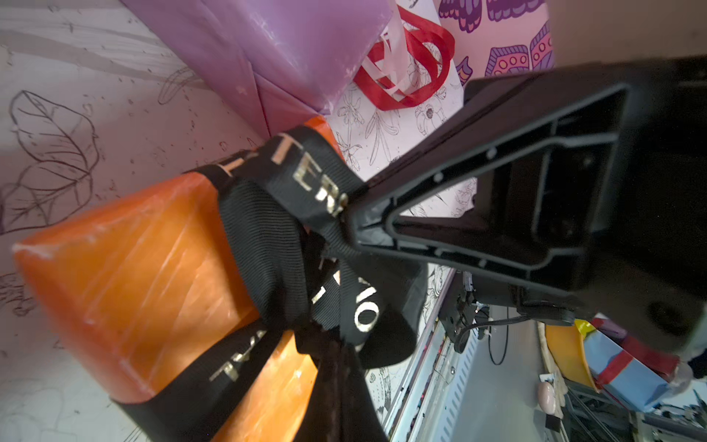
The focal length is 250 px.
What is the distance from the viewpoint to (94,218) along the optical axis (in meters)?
0.074

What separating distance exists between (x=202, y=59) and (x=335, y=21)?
0.088 m

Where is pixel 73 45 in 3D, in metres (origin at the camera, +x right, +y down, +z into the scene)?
(-0.148, -0.089, 0.136)

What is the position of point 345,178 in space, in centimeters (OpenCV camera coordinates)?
(0.1, -1.2, 8.1)

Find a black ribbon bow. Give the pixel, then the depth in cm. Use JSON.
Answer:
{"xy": [268, 237], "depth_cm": 8.6}

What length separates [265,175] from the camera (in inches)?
2.66

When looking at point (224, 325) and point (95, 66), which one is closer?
point (224, 325)

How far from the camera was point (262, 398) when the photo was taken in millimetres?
102

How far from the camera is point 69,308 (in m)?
0.069

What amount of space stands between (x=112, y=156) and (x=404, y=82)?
0.338 m

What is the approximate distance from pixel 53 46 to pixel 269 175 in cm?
16.5

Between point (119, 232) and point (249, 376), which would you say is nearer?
point (119, 232)

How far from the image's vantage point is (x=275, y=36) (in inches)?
5.16

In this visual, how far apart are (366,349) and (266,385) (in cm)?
4.4

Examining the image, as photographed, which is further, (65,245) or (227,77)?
(227,77)

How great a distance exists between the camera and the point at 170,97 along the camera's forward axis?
16.4cm

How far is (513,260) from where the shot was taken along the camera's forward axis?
0.280 ft

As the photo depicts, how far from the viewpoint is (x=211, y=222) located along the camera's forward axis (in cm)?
9.5

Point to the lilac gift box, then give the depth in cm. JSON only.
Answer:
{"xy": [298, 49], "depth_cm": 13.8}
